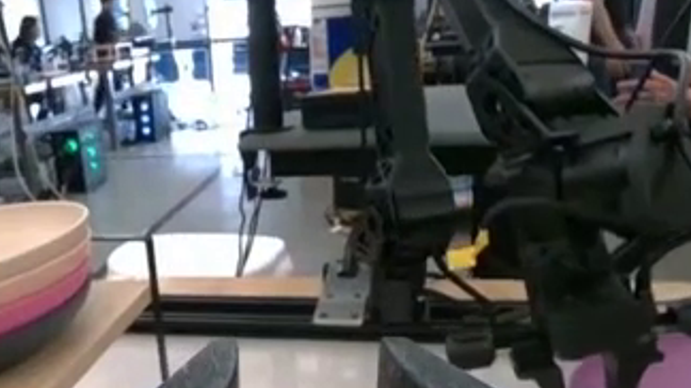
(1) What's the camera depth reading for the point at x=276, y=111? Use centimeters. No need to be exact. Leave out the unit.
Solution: 111
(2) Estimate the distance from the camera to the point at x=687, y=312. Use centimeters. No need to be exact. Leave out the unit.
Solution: 49
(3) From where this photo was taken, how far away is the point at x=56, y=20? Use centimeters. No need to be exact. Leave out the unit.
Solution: 479
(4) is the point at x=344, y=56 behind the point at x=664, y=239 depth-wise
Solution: yes
